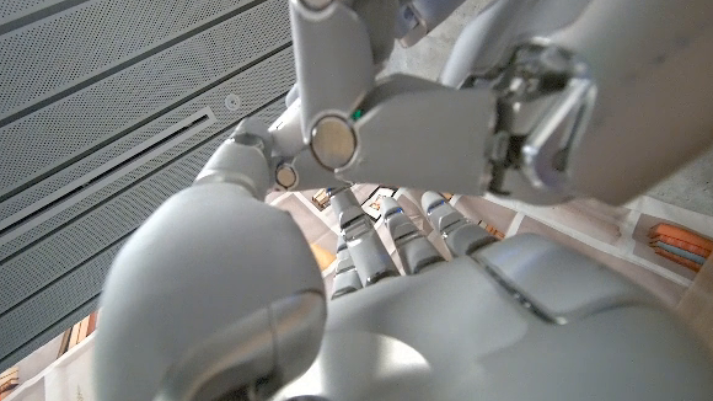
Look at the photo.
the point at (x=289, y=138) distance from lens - 5 inches.
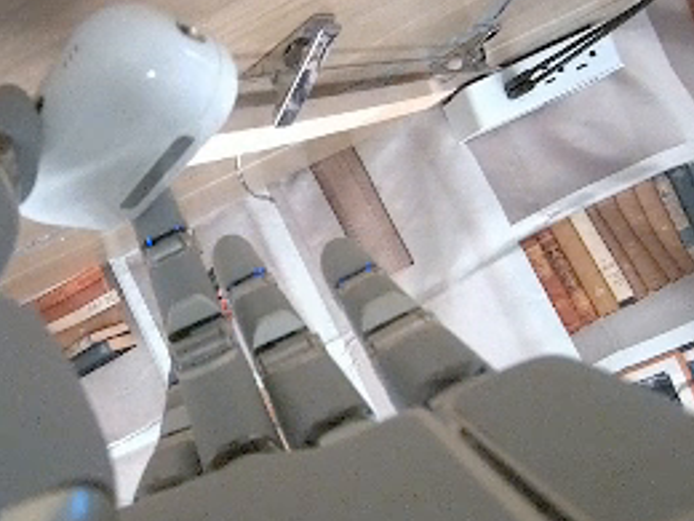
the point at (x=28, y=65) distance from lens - 7 inches.
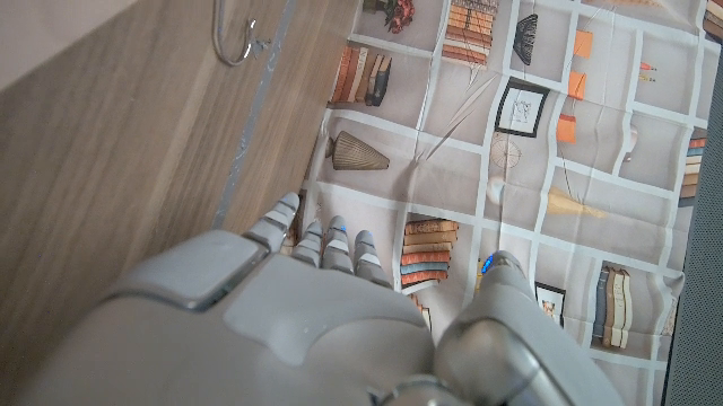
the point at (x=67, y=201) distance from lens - 4 inches.
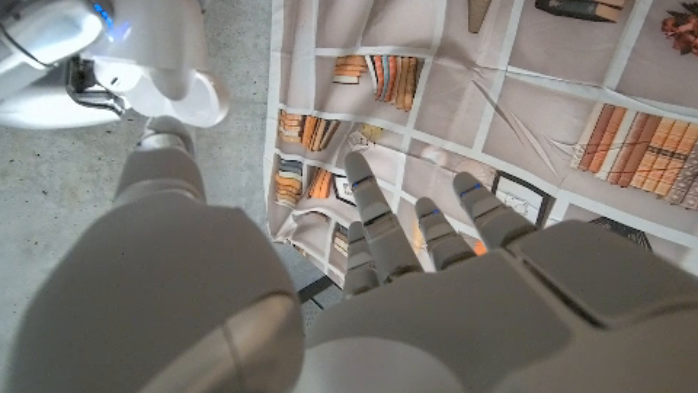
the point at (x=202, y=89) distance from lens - 5 inches.
